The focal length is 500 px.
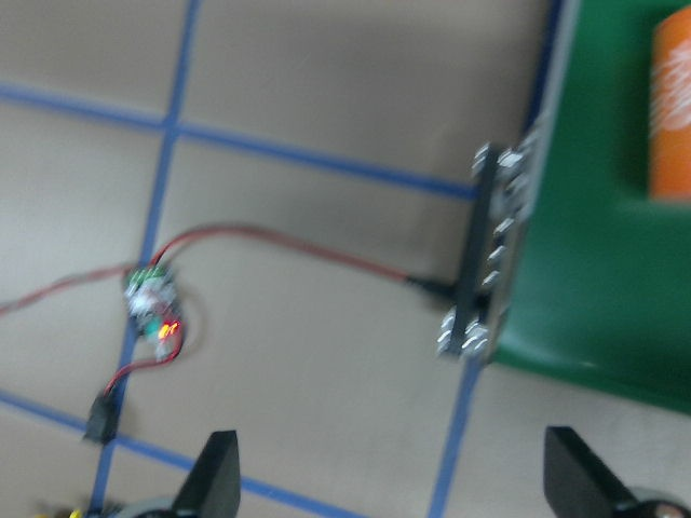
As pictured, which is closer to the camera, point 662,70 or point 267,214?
point 662,70

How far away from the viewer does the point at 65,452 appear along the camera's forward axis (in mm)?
365

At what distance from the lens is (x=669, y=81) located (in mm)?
266

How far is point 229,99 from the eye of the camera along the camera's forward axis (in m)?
0.348

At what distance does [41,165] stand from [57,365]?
149mm

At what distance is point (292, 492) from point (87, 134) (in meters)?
0.294

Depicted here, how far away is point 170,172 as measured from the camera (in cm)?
35.8

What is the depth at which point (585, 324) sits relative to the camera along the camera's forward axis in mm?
296

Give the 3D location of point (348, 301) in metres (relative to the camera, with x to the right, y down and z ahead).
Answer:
(0.000, 0.027, 0.332)

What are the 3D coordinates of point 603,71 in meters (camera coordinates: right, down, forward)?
(0.150, -0.111, 0.294)

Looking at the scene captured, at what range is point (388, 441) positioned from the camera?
32.6 cm

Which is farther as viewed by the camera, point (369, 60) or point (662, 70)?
point (369, 60)

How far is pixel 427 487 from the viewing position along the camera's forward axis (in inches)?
12.65

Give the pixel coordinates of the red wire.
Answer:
(290, 240)

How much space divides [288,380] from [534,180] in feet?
0.666

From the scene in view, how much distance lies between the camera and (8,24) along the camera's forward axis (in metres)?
0.379

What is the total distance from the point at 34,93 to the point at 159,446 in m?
0.279
